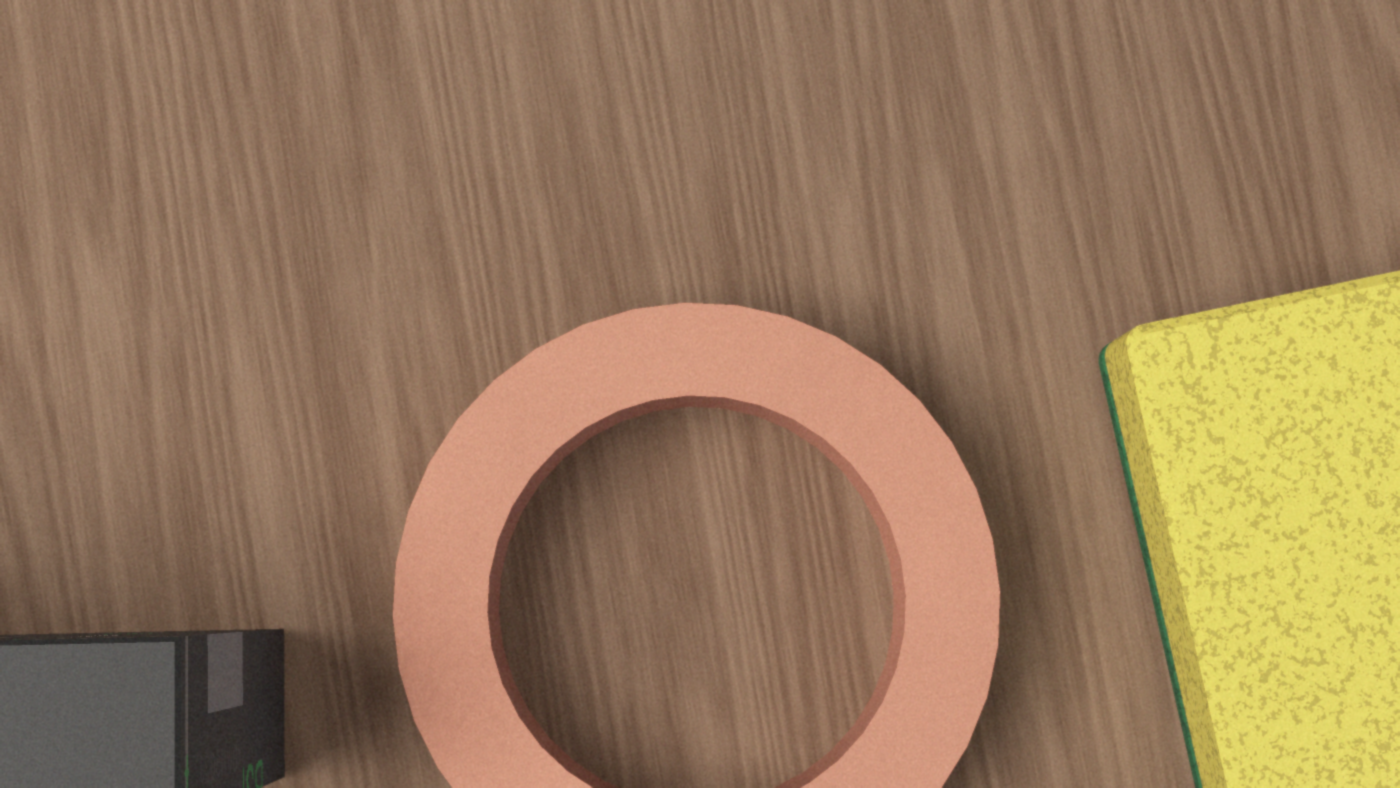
| farthest of the spot at pixel 141,639 and the spot at pixel 475,97 | the spot at pixel 475,97 |
| spatial distance the spot at pixel 141,639 to the spot at pixel 617,38 | 6 inches |
| sensor-to-spot at pixel 881,506 distance | 16 inches |
